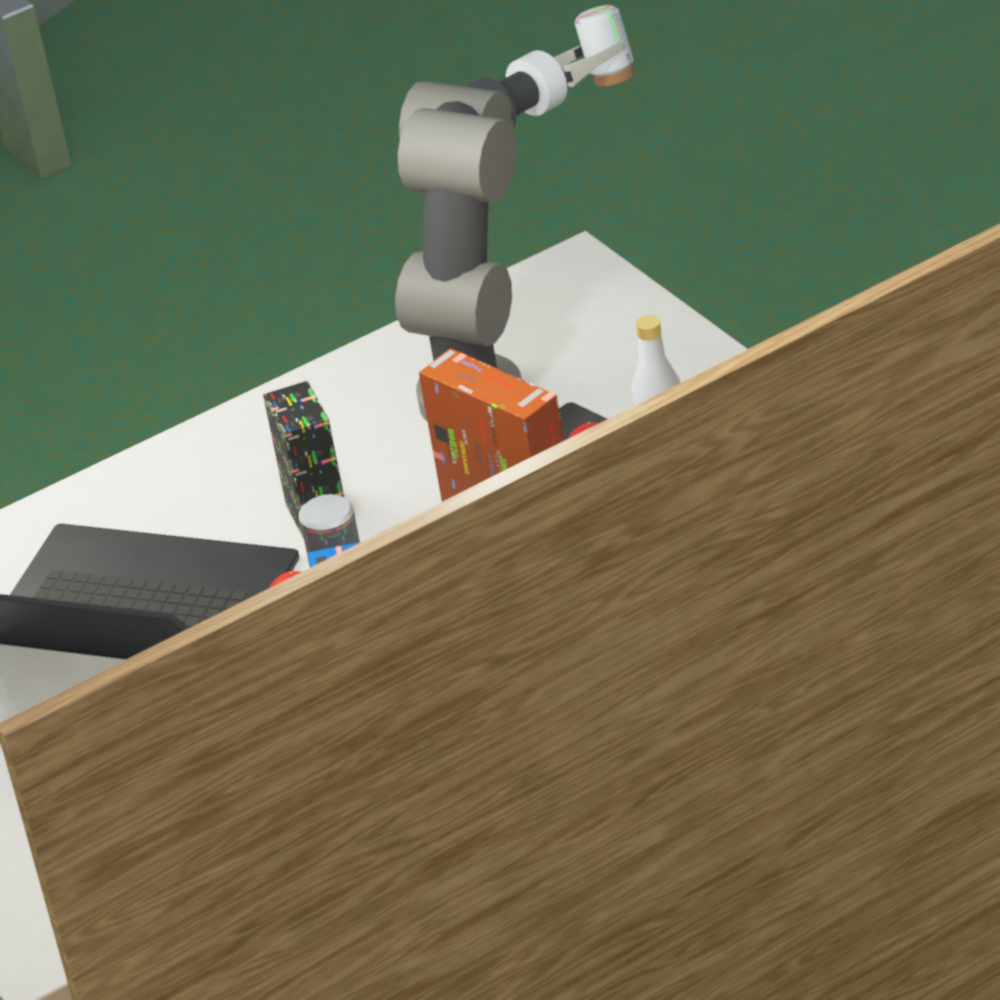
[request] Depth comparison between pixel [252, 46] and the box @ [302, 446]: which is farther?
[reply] pixel [252, 46]
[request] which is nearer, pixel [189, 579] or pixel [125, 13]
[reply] pixel [189, 579]
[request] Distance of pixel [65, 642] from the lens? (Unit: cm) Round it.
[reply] 461 centimeters
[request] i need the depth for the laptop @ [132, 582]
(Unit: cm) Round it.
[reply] 473 centimeters
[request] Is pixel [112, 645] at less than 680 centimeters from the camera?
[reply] yes
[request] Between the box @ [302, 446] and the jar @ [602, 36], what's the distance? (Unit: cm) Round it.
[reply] 79 centimeters
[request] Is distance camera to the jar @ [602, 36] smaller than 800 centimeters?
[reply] yes
